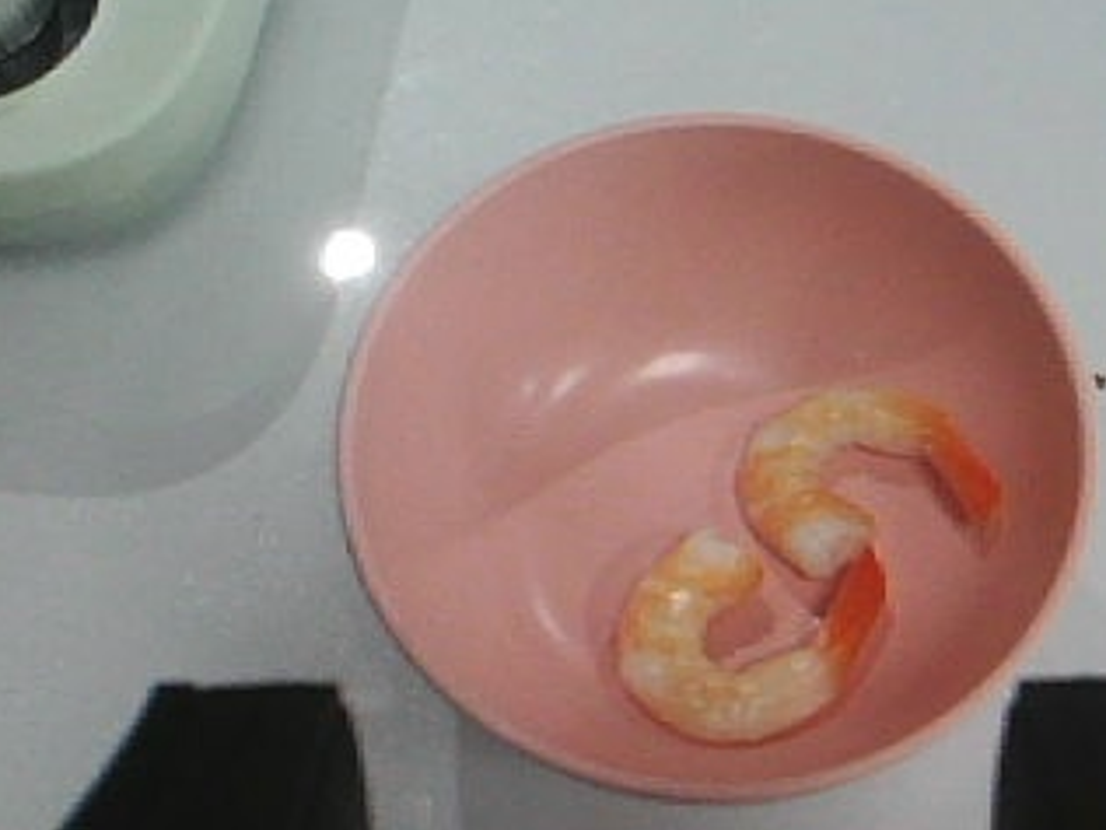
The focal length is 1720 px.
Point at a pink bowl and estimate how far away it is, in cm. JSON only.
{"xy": [575, 351], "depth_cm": 35.3}
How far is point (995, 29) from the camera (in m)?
0.422
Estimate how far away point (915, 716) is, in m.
0.292
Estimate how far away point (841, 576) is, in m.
0.338
